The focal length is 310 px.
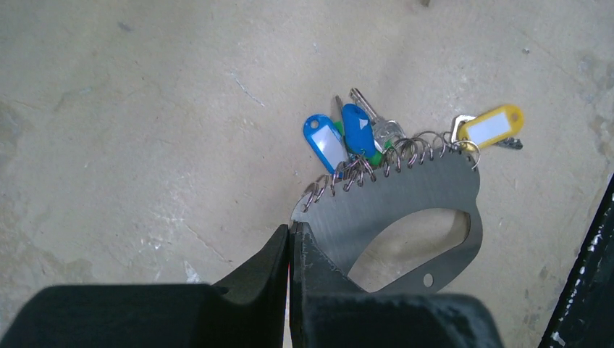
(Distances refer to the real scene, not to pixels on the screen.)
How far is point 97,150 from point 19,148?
5.5cm

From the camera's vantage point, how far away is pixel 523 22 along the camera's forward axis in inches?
8.87

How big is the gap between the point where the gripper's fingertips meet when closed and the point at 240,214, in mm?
87

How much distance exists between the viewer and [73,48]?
22.1 centimetres

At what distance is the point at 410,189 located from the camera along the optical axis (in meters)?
0.198

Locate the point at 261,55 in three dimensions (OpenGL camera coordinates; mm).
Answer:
(-37, 87, -222)

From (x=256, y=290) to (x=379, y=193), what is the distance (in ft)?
0.429

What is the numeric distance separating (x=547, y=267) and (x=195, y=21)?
12.33 inches

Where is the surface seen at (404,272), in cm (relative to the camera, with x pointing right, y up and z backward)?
(6.7, -6.9, -22.4)

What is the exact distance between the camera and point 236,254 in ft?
0.732

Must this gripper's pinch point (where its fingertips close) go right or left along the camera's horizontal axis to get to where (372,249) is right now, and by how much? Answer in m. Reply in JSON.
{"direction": "right", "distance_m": 0.052}

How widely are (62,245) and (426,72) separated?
0.291m

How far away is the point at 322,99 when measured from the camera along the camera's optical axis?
223 mm

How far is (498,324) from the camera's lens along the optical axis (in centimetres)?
22.6

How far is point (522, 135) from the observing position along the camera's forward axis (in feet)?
0.741

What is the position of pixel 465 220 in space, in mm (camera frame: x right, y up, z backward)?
(111, -32, -225)

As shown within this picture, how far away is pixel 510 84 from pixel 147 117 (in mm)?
264

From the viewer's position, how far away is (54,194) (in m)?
0.221

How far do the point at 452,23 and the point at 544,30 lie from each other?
0.069 meters

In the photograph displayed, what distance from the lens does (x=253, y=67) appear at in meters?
0.222

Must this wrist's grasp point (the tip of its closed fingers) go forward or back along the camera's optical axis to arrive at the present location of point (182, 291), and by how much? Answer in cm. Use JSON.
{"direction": "back", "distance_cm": 11.4}

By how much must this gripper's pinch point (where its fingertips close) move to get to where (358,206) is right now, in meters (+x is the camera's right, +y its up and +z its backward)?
(0.036, 0.007, -0.036)
